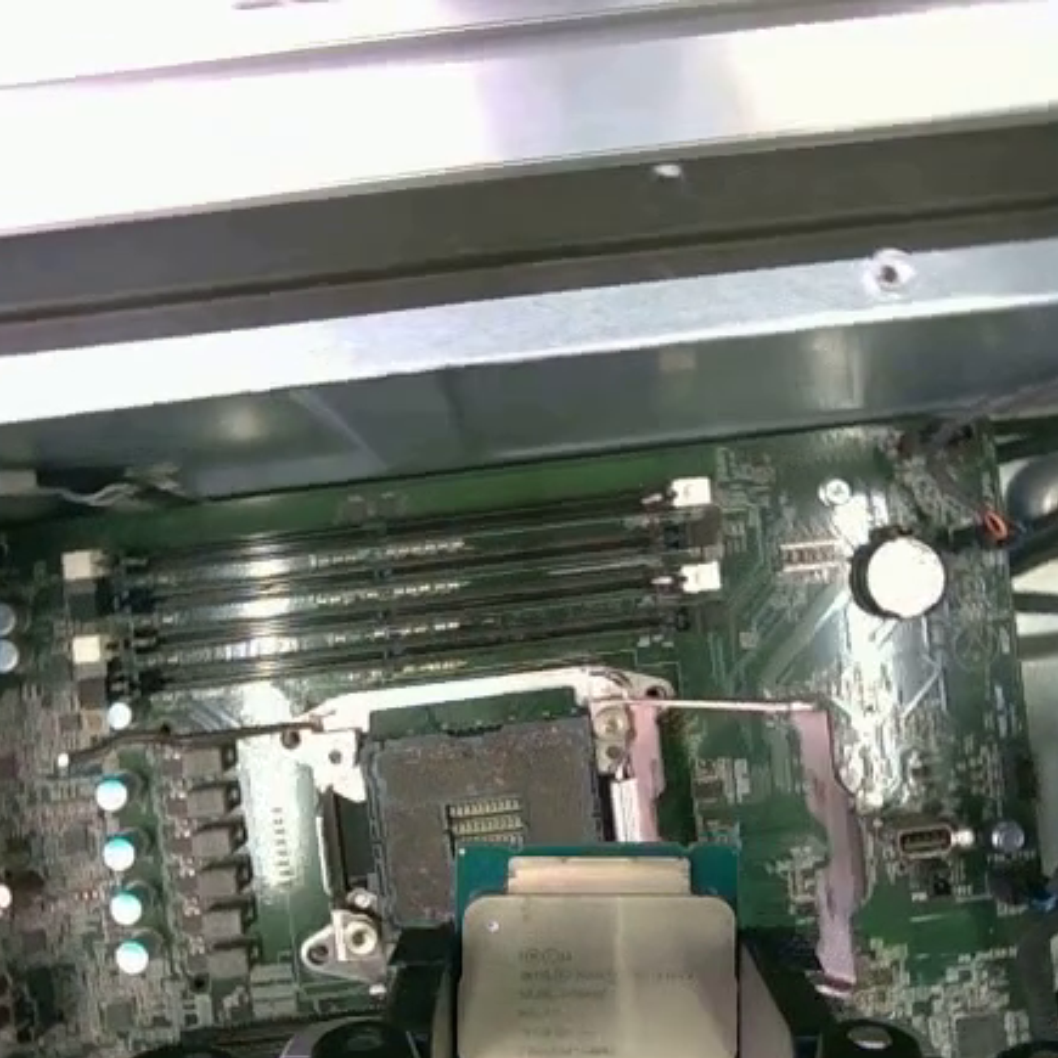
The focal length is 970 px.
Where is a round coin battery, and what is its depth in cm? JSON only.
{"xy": [898, 575], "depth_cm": 24.6}
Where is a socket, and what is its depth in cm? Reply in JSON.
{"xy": [468, 813], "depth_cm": 24.6}
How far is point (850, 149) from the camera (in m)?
0.099
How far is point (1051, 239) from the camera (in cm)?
10.0
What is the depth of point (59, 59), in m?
0.263
